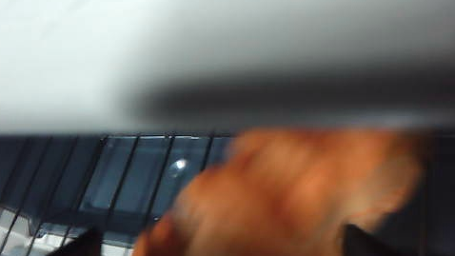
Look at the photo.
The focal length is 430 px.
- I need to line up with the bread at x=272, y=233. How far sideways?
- right: 0.5 in
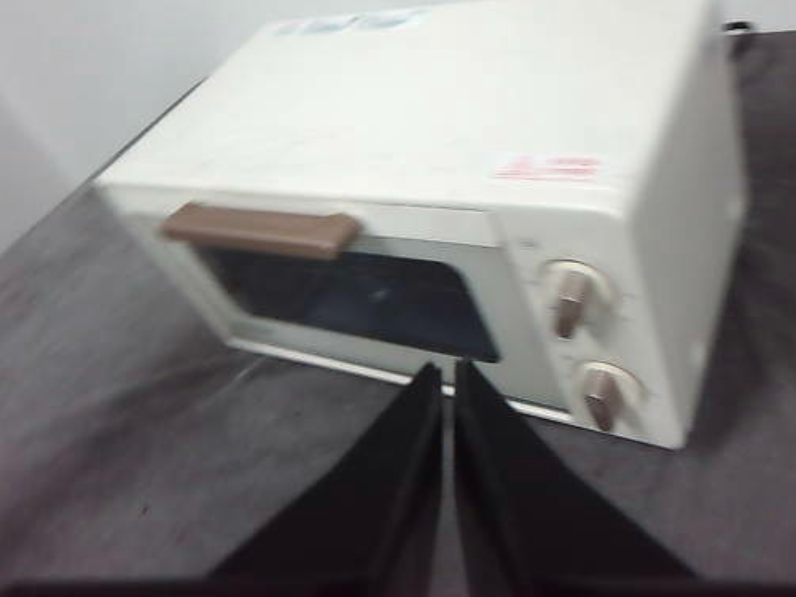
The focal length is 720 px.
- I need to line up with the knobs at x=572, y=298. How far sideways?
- right: 2.2 in
